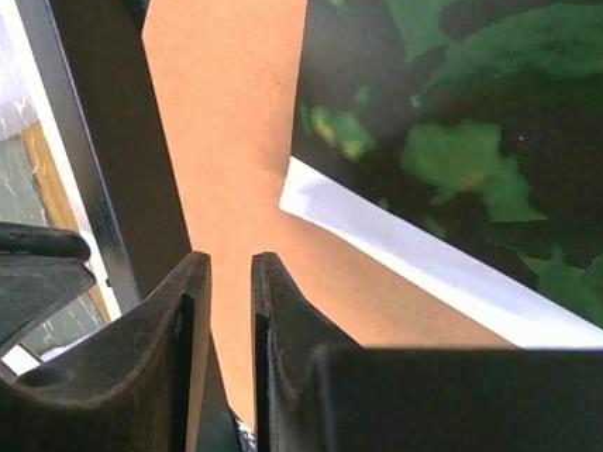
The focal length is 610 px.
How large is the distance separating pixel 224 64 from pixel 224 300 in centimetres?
9.6

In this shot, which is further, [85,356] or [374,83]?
[374,83]

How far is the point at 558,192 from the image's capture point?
11.7cm

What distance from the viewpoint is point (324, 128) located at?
145mm

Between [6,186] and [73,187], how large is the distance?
153 mm

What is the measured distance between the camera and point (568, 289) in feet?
0.42

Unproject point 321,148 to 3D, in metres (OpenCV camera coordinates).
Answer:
(0.005, -0.019, 0.149)

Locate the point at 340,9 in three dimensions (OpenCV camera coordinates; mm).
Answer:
(8, -45, 126)

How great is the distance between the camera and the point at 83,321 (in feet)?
1.14

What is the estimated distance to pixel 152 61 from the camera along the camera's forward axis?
176 mm

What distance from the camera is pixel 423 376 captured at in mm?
34

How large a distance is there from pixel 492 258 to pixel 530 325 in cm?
1.8

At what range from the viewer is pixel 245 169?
17.4 centimetres

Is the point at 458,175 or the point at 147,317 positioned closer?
the point at 147,317

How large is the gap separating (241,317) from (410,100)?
12.0cm

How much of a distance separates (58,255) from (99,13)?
0.09 meters

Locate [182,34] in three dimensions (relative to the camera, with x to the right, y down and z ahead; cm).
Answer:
(-3.2, -5.2, 16.1)

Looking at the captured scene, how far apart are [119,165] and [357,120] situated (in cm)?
8.1

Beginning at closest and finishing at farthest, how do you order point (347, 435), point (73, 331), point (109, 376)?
point (347, 435) < point (109, 376) < point (73, 331)

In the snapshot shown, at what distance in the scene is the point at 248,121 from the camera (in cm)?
16.3

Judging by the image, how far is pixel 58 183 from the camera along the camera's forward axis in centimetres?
27.4

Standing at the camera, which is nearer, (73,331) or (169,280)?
(169,280)

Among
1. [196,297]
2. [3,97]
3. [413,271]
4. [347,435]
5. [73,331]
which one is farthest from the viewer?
[73,331]
